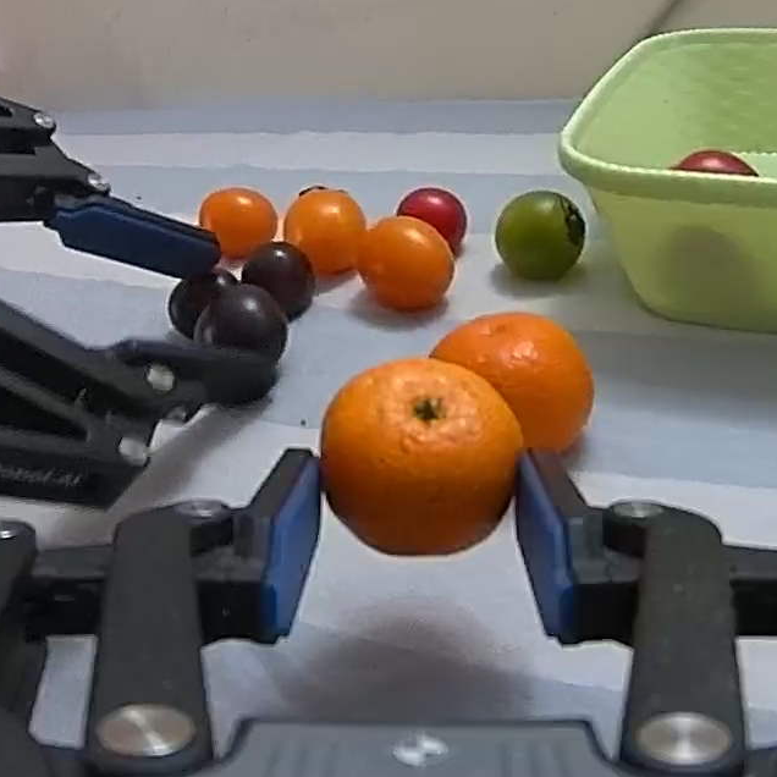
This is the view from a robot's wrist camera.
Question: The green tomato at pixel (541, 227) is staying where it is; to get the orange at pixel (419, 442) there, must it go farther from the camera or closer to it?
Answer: farther

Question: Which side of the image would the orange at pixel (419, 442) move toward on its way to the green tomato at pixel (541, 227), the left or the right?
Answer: right

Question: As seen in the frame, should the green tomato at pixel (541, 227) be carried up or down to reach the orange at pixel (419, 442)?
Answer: down

